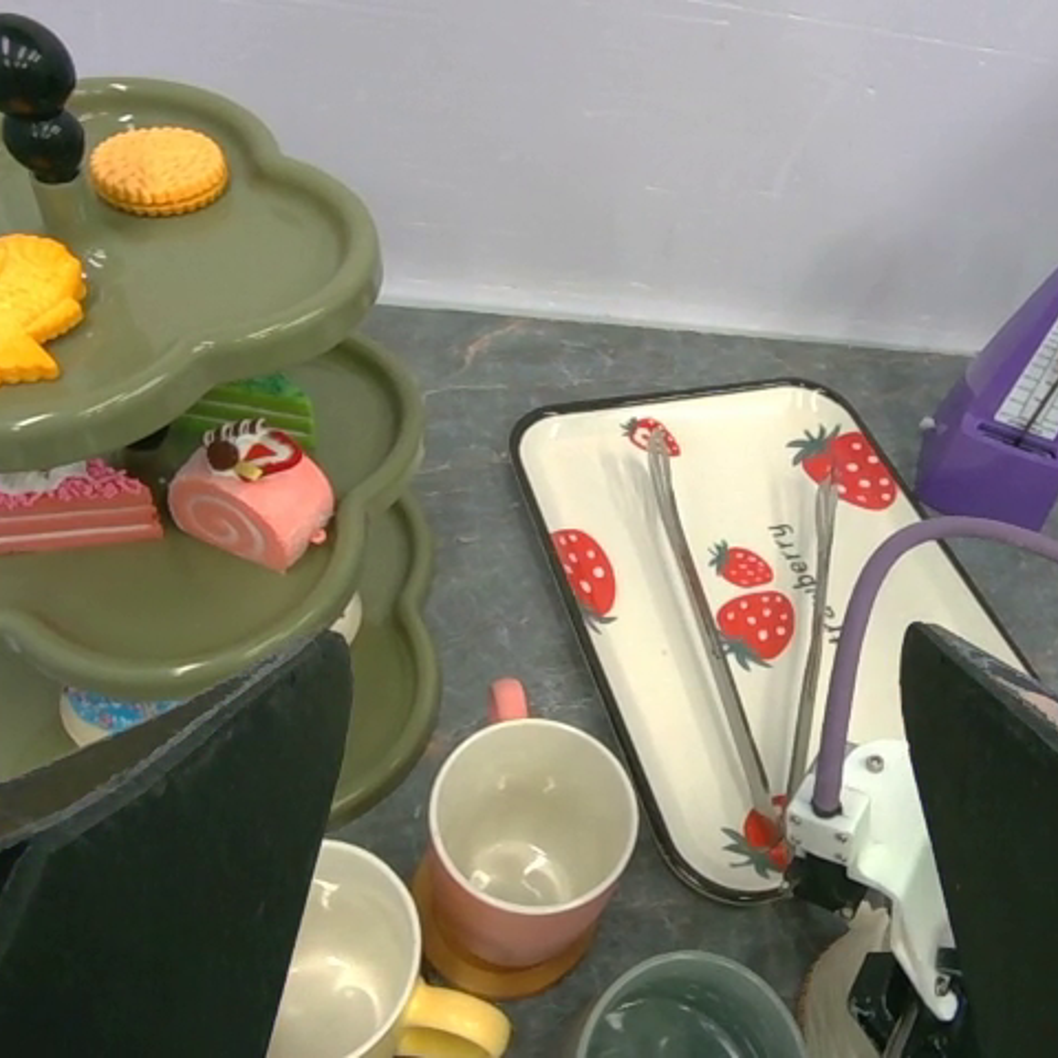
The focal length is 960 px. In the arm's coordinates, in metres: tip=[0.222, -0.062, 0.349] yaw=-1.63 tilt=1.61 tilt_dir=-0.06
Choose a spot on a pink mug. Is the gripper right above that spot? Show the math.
Pink mug: at (532, 792)
Where the gripper would land: below the image
Gap right in the image ≈ 0.007 m
Gap up in the image ≈ 0.111 m
Image right, in the arm's axes = (cos(yaw), sin(yaw)) = (cos(-1.63), sin(-1.63)) = (-0.059, -0.998)
Image up, in the arm's axes = (-sin(yaw), cos(yaw)) = (0.998, -0.059)
Move = gap right · image right + gap up · image up = 0.007 · (-0.059, -0.998) + 0.111 · (0.998, -0.059) = (0.110, -0.014) m
New position = tip + move = (0.222, -0.062) + (0.110, -0.014) = (0.332, -0.076) m
Distance to move = √(0.110² + (-0.014)²) = 0.111 m
Lined up (within 0.02 m)? 0.111 ≥ 0.02, so no
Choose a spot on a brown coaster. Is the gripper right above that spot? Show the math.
Brown coaster: at (499, 979)
Where the gripper would land: below the image
Gap right in the image ≈ 0.001 m
Gap up in the image ≈ 0.046 m
Image right, in the arm's axes = (cos(yaw), sin(yaw)) = (cos(-1.63), sin(-1.63)) = (-0.059, -0.998)
Image up, in the arm's axes = (-sin(yaw), cos(yaw)) = (0.998, -0.059)
Move = gap right · image right + gap up · image up = 0.001 · (-0.059, -0.998) + 0.046 · (0.998, -0.059) = (0.046, -0.004) m
New position = tip + move = (0.222, -0.062) + (0.046, -0.004) = (0.268, -0.066) m
Distance to move = √(0.046² + (-0.004)²) = 0.046 m
Lined up (within 0.02 m)? 0.046 ≥ 0.02, so no
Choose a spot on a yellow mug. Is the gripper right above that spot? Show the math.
Yellow mug: at (362, 1012)
Where the gripper would land: below the image
Gap right in the image ≈ -0.052 m
Gap up in the image ≈ 0.019 m
Image right, in the arm's axes = (cos(yaw), sin(yaw)) = (cos(-1.63), sin(-1.63)) = (-0.059, -0.998)
Image up, in the arm's axes = (-sin(yaw), cos(yaw)) = (0.998, -0.059)
Move = gap right · image right + gap up · image up = -0.052 · (-0.059, -0.998) + 0.019 · (0.998, -0.059) = (0.022, 0.051) m
New position = tip + move = (0.222, -0.062) + (0.022, 0.051) = (0.244, -0.011) m
Distance to move = √(0.022² + 0.051²) = 0.056 m
Lined up (within 0.02 m)? 0.056 ≥ 0.02, so no
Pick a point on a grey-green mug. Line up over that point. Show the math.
Grey-green mug: at (686, 1008)
Where the gripper would land: below the image
Gap right in the image ≈ 0.080 m
Gap up in the image ≈ 0.031 m
Image right, in the arm's axes = (cos(yaw), sin(yaw)) = (cos(-1.63), sin(-1.63)) = (-0.059, -0.998)
Image up, in the arm's axes = (-sin(yaw), cos(yaw)) = (0.998, -0.059)
Move = gap right · image right + gap up · image up = 0.080 · (-0.059, -0.998) + 0.031 · (0.998, -0.059) = (0.026, -0.082) m
New position = tip + move = (0.222, -0.062) + (0.026, -0.082) = (0.248, -0.144) m
Distance to move = √(0.026² + (-0.082)²) = 0.086 m
Lined up to begin with (within 0.02 m)? 0.086 ≥ 0.02, so no
